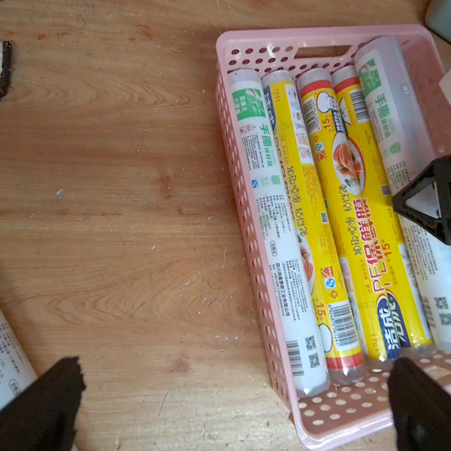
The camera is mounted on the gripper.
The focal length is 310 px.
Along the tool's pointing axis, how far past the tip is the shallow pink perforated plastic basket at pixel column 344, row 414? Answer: roughly 8.6 cm
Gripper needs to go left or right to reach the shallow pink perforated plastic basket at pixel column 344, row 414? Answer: right
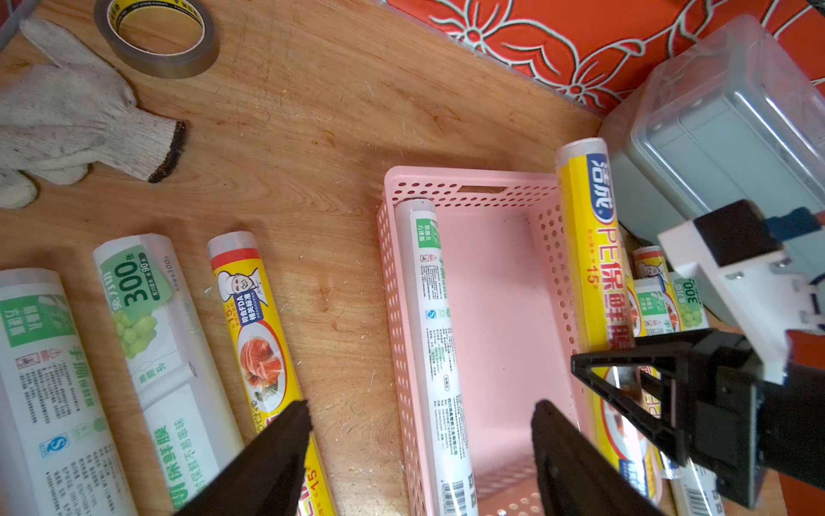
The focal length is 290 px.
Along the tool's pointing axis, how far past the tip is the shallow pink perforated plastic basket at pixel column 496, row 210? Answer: roughly 32.2 cm
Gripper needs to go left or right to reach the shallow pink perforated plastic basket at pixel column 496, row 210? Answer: right
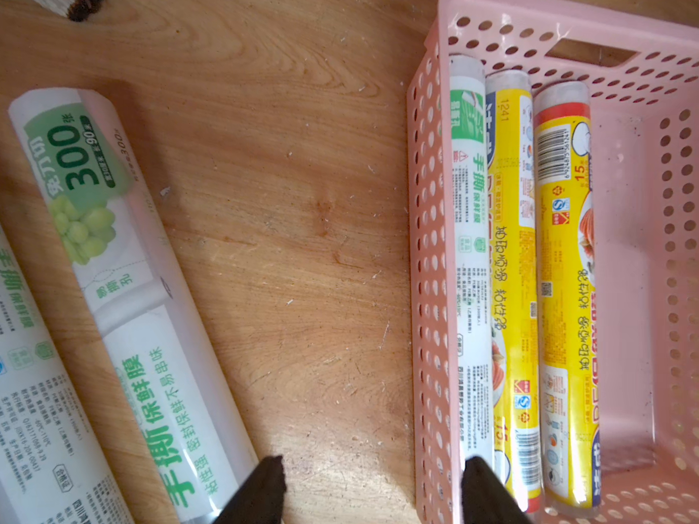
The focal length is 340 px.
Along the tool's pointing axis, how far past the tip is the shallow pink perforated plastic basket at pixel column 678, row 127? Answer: roughly 25.4 cm
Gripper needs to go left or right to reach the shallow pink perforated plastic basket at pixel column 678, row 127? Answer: right
